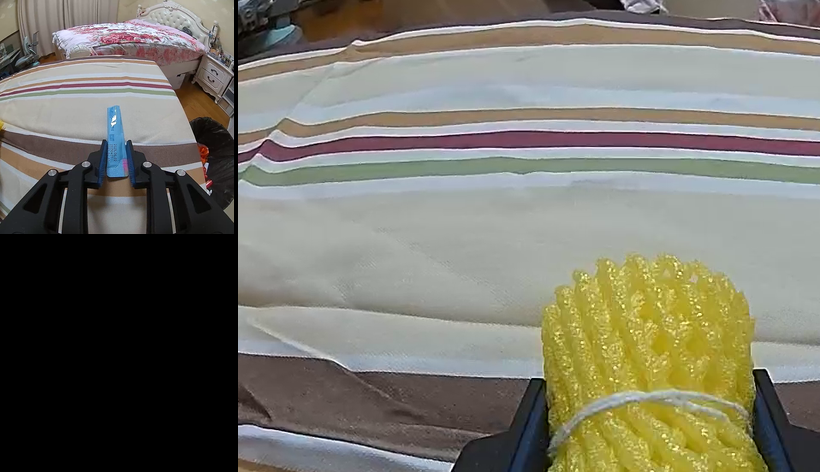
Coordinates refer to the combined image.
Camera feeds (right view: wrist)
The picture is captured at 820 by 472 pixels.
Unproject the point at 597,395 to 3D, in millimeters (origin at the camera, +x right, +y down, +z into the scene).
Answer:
(12, 29, 91)

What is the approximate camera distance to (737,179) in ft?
0.648

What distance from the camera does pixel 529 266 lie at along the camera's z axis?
17.5 cm

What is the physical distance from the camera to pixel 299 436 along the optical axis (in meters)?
0.136

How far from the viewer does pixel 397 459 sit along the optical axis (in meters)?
0.129

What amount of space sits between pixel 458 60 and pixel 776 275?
0.217 m

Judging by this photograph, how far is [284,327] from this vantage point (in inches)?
6.55

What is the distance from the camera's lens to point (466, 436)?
0.436 feet

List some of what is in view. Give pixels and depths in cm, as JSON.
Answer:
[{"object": "striped bedsheet", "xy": [469, 216], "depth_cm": 19.5}, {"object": "chair", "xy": [238, 3], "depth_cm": 163.1}]

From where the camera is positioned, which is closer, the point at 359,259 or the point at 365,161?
the point at 359,259

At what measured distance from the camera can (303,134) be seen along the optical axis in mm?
257

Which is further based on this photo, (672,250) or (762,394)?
(672,250)

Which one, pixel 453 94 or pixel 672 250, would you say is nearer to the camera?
pixel 672 250

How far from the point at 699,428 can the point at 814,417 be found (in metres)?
0.068

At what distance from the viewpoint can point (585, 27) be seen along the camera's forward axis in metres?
0.313

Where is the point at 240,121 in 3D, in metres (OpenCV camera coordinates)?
(-0.181, -0.070, 0.283)

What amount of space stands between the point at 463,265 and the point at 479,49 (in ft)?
0.575

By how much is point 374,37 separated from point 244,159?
5.53 inches
